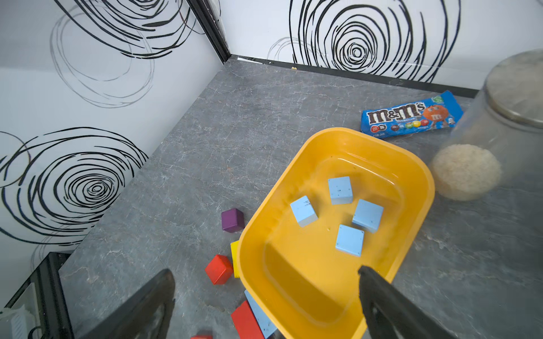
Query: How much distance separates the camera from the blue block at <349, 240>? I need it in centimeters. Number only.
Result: 24.3
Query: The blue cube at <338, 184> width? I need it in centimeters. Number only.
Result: 3.0
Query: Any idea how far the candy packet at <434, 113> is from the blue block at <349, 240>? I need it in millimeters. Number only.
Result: 231
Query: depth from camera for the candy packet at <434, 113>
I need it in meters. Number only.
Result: 0.292
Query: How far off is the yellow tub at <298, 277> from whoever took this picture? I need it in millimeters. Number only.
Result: 272
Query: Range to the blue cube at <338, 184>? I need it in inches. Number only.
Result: 10.9
